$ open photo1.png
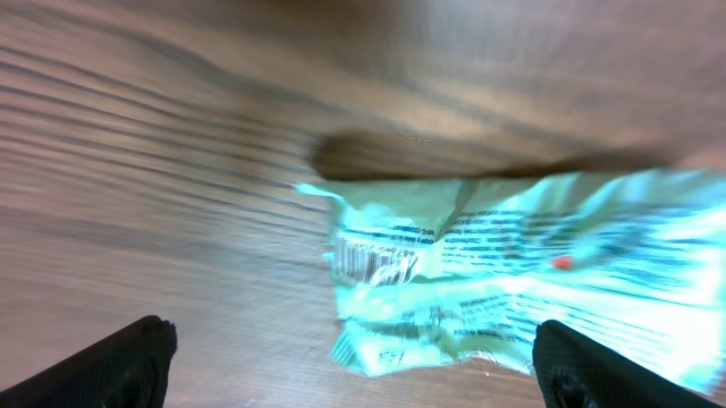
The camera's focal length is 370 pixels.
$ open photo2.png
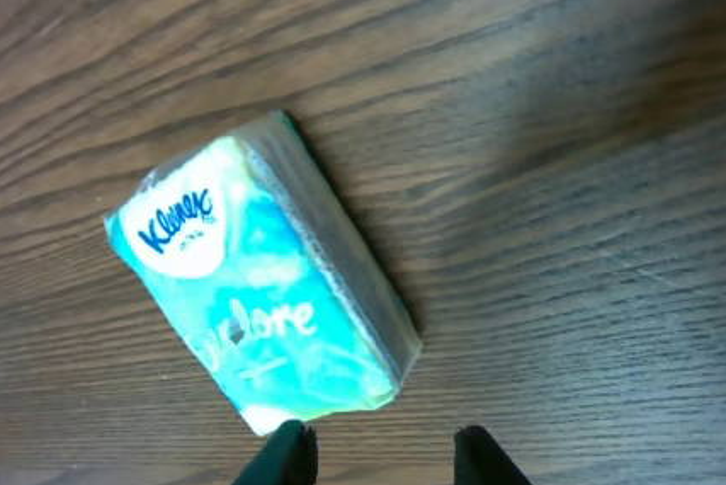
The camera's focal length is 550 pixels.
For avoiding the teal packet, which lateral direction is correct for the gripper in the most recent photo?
Right.
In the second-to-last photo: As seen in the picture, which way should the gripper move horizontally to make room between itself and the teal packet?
Left.
